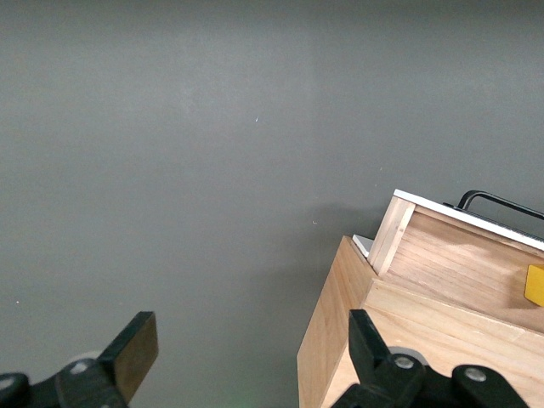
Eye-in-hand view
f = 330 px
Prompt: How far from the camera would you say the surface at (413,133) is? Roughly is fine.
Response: ~553 millimetres

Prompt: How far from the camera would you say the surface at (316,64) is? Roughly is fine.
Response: ~536 millimetres

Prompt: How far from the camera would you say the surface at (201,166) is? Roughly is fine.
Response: ~570 millimetres

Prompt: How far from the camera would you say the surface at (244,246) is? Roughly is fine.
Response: ~595 millimetres

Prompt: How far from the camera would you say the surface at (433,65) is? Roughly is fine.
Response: ~532 millimetres

